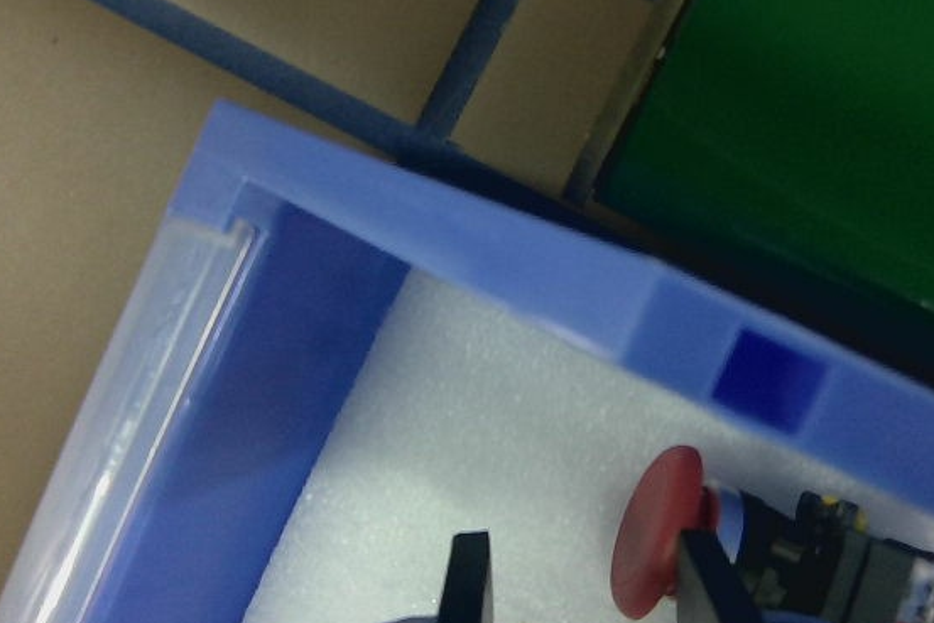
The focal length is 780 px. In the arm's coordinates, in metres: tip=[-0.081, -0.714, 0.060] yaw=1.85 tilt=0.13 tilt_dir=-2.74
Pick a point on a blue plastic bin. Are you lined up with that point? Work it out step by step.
Blue plastic bin: at (291, 238)
Spot straight below the gripper: (576, 534)
Offset right in the picture ≈ -0.057 m
Offset up in the picture ≈ 0.072 m
Picture right, in the arm's axes = (cos(yaw), sin(yaw)) = (cos(1.85), sin(1.85)) = (-0.276, 0.961)
Picture up, in the arm's axes = (-sin(yaw), cos(yaw)) = (-0.961, -0.276)
Move = offset right × picture right + offset up × picture up = -0.057 × (-0.276, 0.961) + 0.072 × (-0.961, -0.276) = (-0.053, -0.075) m
Target = tip + move = (-0.081, -0.714) + (-0.053, -0.075) = (-0.134, -0.789) m
Distance to move = √((-0.053)² + (-0.075)²) = 0.092 m
Lined up (within 0.02 m)? 0.092 ≥ 0.02, so no
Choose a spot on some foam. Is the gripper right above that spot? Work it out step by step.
Foam: at (478, 424)
Spot straight below the gripper: (576, 534)
Offset right in the picture ≈ -0.023 m
Offset up in the picture ≈ 0.027 m
Picture right, in the arm's axes = (cos(yaw), sin(yaw)) = (cos(1.85), sin(1.85)) = (-0.276, 0.961)
Picture up, in the arm's axes = (-sin(yaw), cos(yaw)) = (-0.961, -0.276)
Move = offset right × picture right + offset up × picture up = -0.023 × (-0.276, 0.961) + 0.027 × (-0.961, -0.276) = (-0.020, -0.030) m
Target = tip + move = (-0.081, -0.714) + (-0.020, -0.030) = (-0.101, -0.744) m
Distance to move = √((-0.020)² + (-0.030)²) = 0.036 m
Lined up (within 0.02 m)? 0.036 ≥ 0.02, so no
